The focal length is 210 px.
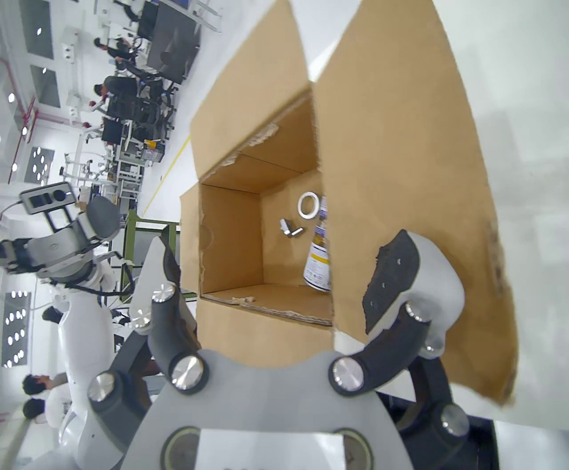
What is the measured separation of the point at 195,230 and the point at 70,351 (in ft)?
0.938

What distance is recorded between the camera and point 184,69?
3.419 m

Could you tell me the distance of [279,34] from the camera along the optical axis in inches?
8.63

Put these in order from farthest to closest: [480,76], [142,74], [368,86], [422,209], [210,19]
1. [142,74]
2. [210,19]
3. [480,76]
4. [368,86]
5. [422,209]

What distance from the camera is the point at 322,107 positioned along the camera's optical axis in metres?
0.186

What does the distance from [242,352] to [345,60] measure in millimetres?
330

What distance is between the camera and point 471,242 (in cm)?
10.2

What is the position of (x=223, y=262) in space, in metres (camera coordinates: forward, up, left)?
(0.429, -0.073, 0.110)

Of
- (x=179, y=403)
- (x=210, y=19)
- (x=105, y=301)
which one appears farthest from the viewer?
(x=210, y=19)

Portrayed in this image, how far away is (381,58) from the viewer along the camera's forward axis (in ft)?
0.463

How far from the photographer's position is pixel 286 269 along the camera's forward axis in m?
0.444

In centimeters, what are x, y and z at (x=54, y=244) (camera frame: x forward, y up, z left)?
(26.1, -2.4, 29.2)

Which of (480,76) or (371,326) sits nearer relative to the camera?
(371,326)

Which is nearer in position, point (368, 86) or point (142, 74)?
point (368, 86)

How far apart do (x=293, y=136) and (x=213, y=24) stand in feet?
12.613

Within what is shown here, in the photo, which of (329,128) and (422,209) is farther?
(329,128)

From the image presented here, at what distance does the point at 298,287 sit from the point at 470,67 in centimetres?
40.0

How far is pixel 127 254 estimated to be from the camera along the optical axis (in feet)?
5.204

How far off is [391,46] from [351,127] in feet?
0.188

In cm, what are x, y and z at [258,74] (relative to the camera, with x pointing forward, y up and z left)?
(25.3, 18.5, 2.4)

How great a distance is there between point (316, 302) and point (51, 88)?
7298 mm

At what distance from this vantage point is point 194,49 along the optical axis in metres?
3.222

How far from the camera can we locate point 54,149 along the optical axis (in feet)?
15.156
